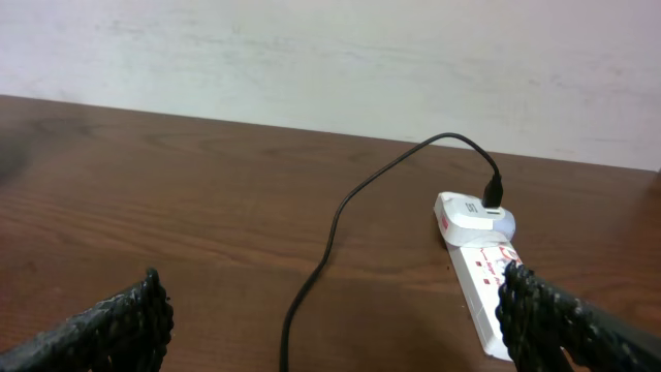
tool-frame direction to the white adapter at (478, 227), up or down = Down
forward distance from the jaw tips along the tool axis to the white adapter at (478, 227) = 20.8 cm
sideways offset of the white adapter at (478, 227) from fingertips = Right by 14.6 cm
